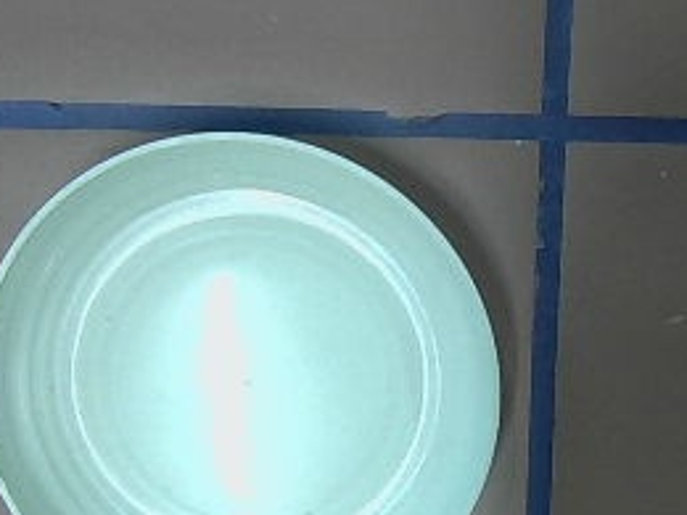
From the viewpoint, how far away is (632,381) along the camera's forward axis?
18.79 inches

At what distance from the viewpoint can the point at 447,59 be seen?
1.559 ft

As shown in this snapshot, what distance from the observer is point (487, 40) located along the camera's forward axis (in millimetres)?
473

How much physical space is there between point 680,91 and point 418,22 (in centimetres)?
10.4

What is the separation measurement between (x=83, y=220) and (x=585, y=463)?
0.717 feet

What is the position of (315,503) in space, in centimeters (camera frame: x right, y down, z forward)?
(-1.1, 9.9, 48.9)

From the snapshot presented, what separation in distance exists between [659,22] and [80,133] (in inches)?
8.94

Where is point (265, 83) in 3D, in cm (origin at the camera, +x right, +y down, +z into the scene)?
(-2.9, -6.7, 48.3)

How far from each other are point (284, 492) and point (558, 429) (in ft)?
0.37

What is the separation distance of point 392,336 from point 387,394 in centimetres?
2.3

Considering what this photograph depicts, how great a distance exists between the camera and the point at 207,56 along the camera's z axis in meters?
0.48

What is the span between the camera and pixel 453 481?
1.572 feet

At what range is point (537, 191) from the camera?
0.48 metres

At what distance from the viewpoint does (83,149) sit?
19.35 inches

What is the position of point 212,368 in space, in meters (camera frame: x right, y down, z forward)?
(-0.051, 0.044, 0.489)

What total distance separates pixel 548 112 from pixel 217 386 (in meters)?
0.17

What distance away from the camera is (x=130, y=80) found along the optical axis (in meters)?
0.49

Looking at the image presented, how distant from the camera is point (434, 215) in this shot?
0.48 m
